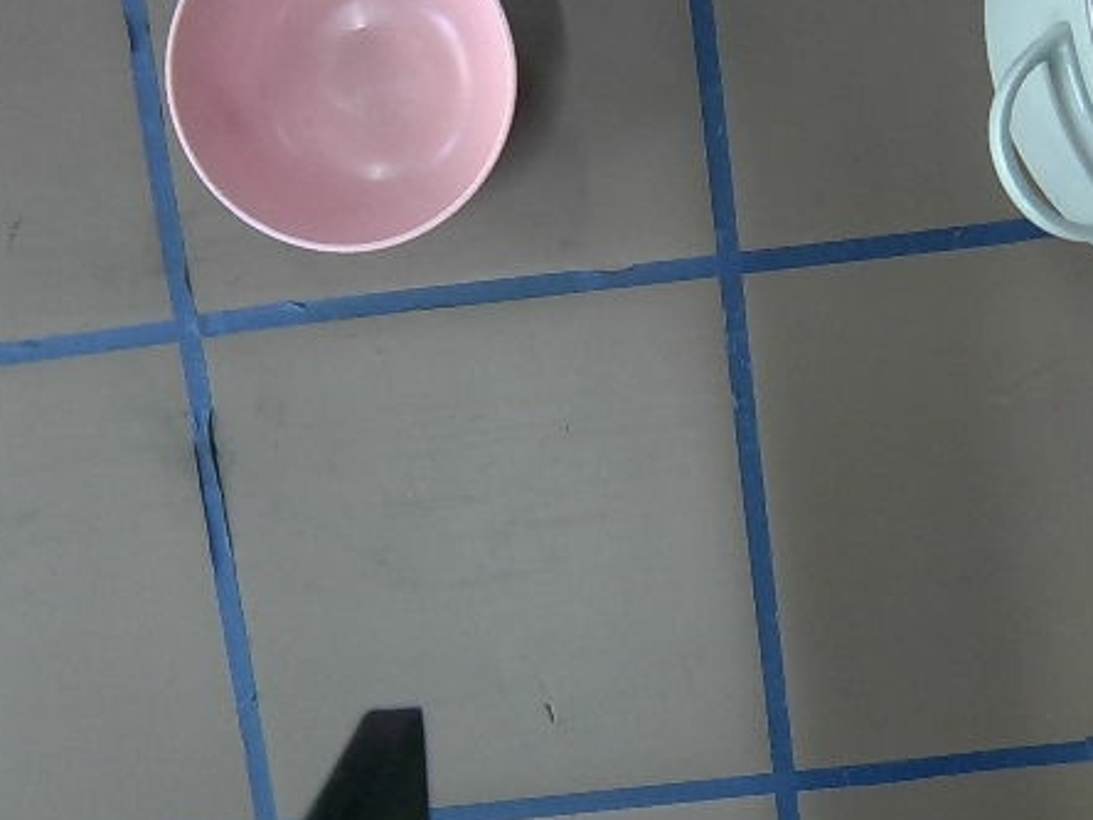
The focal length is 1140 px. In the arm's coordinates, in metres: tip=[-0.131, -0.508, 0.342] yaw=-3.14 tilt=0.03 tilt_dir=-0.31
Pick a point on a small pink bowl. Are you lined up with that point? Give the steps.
Small pink bowl: pixel (340, 80)
Where the gripper would land: (730, 380)
Offset right in the picture: about -0.164 m
Offset up in the picture: about 0.130 m
Picture right, in the arm's axes = (cos(yaw), sin(yaw)) = (cos(-3.14), sin(-3.14)) = (-1.000, -0.002)
Picture up, in the arm's axes = (-sin(yaw), cos(yaw)) = (0.002, -1.000)
Move = offset right * picture right + offset up * picture up = -0.164 * (-1.000, -0.002) + 0.130 * (0.002, -1.000) = (0.164, -0.130) m
New position = tip + move = (-0.131, -0.508) + (0.164, -0.130) = (0.033, -0.638) m
Distance to move = sqrt(0.164^2 + (-0.130)^2) = 0.209 m
Lined up (within 0.02 m)? 0.209 >= 0.02, so no
